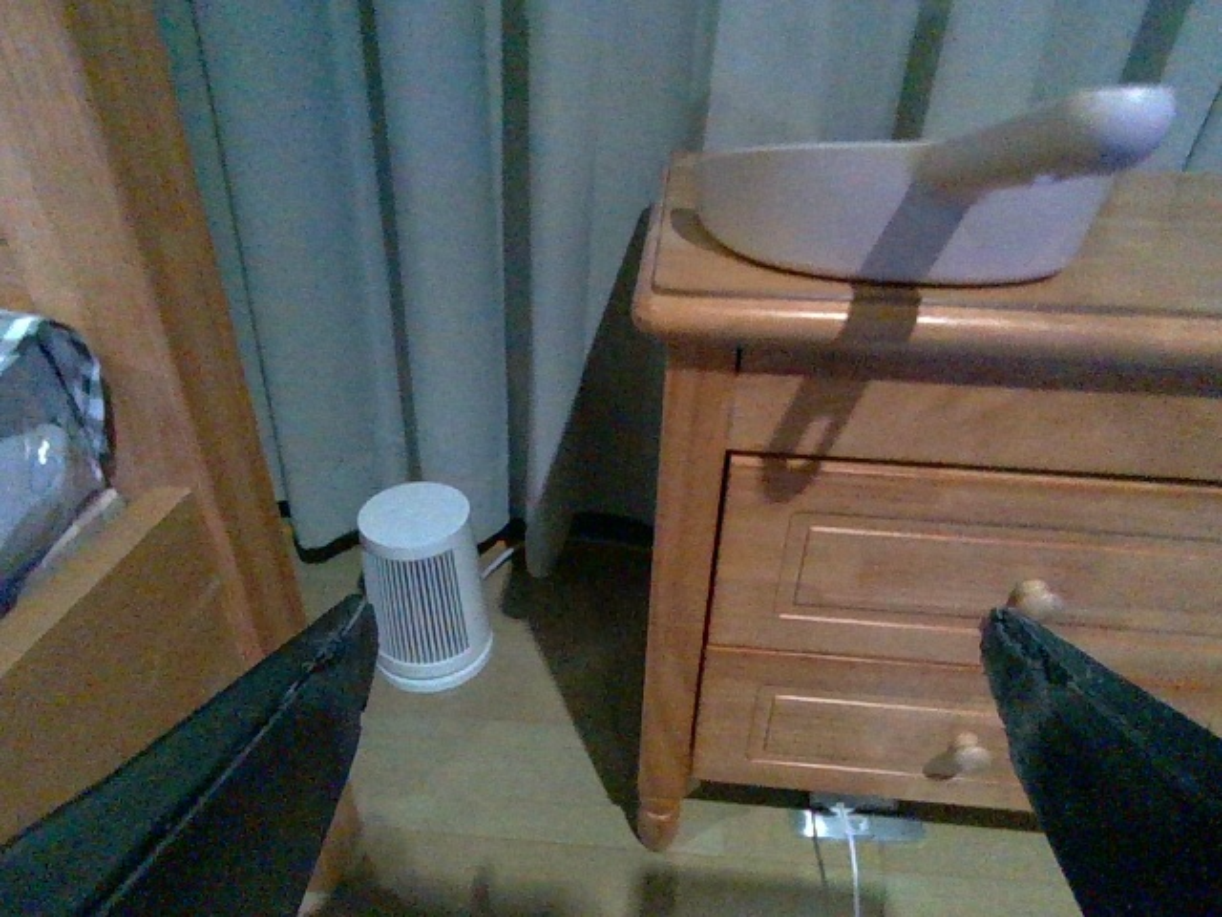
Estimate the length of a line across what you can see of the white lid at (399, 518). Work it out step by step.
Real size: about 11.0 cm
Endpoints: (358, 518), (466, 518)
Size in pixels = 466 - 358 = 108 px
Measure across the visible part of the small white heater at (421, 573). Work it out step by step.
Real size: about 22.2 cm
Endpoints: (406, 484), (441, 689)
Size in pixels = sqrt((441 - 406)^2 + (689 - 484)^2) = 208 px
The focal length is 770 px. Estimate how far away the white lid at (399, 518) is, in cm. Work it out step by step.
Distance from the camera = focal length * real size / size in pixels = 770 * 11.0 / 108 = 78.4 cm
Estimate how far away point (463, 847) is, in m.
0.642
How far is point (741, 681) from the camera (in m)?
0.526
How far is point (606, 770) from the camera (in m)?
0.711
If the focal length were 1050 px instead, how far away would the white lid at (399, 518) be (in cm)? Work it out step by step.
Distance from the camera = focal length * real size / size in pixels = 1050 * 11.0 / 108 = 106.9 cm
